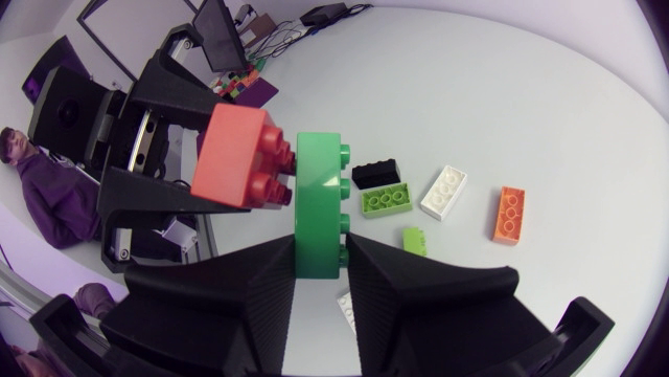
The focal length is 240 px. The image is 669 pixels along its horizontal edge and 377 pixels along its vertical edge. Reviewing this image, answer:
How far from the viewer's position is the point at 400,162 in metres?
0.34

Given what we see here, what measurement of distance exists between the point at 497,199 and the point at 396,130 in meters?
0.20

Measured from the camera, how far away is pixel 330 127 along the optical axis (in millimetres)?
459

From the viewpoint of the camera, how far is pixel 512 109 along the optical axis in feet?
0.92

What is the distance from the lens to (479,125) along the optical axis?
300mm

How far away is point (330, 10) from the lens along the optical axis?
0.81 meters

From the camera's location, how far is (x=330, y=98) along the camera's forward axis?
1.692 feet

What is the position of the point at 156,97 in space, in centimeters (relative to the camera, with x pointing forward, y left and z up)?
(8.8, 8.0, 3.7)

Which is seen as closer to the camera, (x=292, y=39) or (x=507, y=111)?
(x=507, y=111)

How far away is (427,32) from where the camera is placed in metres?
0.50

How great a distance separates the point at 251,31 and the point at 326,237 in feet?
7.42

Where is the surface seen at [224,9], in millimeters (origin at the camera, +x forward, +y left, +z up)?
(649, 367, 600)

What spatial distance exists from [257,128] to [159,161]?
106mm

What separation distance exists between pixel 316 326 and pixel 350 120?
35.2 centimetres

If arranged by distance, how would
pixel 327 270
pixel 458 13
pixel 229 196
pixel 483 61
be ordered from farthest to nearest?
pixel 458 13 → pixel 483 61 → pixel 327 270 → pixel 229 196

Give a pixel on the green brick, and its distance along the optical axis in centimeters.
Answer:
(319, 204), 11.8 centimeters

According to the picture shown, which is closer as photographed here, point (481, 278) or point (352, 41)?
point (481, 278)

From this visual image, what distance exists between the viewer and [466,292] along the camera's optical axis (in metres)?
0.04

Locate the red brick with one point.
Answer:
[238,157]
